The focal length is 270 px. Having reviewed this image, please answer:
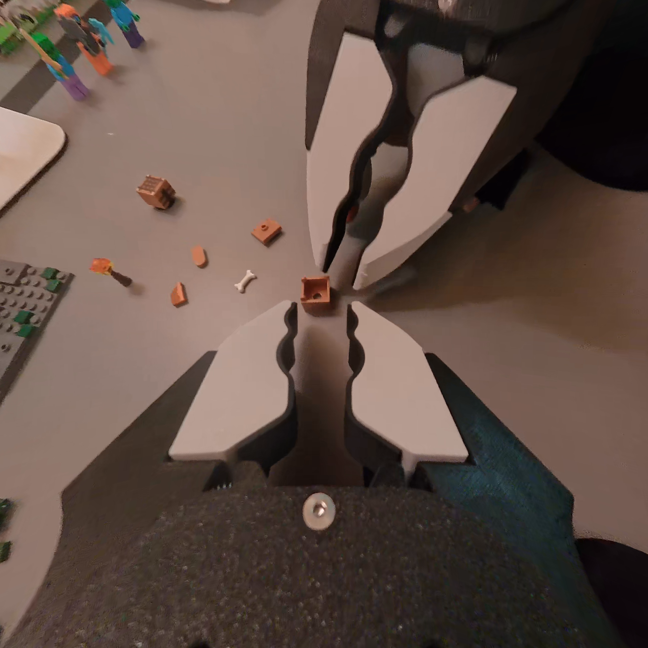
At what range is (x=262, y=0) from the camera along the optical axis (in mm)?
289

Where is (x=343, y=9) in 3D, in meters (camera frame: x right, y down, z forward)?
(0.007, -0.116, 0.100)

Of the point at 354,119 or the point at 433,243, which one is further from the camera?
the point at 433,243

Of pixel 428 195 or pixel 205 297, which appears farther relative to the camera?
pixel 205 297

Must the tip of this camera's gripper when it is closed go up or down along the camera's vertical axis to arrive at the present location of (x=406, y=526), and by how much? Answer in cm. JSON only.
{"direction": "down", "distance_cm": 4.4}

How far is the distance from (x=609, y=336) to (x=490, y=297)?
59 mm

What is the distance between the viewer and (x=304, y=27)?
264 millimetres

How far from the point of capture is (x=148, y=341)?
165mm

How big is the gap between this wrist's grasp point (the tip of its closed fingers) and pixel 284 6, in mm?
350

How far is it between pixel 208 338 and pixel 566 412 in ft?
0.626

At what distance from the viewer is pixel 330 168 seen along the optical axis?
12.1 cm

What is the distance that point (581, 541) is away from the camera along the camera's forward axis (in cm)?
11.1

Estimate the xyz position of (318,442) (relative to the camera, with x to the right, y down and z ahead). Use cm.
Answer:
(-0.3, 6.0, 13.7)

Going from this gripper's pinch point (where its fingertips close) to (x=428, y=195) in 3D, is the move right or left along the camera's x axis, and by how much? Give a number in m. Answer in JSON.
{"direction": "right", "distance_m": 0.044}

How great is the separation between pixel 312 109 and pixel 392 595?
0.152 metres

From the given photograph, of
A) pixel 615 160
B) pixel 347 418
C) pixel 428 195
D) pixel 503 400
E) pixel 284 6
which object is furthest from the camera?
pixel 284 6

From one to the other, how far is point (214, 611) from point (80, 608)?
0.061ft

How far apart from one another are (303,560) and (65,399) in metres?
0.186

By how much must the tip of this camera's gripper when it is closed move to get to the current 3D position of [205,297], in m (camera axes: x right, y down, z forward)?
(-0.074, -0.008, 0.028)

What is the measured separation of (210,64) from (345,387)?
326mm

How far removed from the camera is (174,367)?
15.8 cm

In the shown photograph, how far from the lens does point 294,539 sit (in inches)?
1.79

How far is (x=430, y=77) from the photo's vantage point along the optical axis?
4.44 inches

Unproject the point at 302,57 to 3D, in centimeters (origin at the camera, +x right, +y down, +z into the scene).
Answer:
(-2.0, -24.2, 24.7)

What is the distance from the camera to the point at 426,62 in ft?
0.362

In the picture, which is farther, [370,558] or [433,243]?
[433,243]

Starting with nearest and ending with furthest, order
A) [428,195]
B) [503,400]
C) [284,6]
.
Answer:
[428,195] < [503,400] < [284,6]
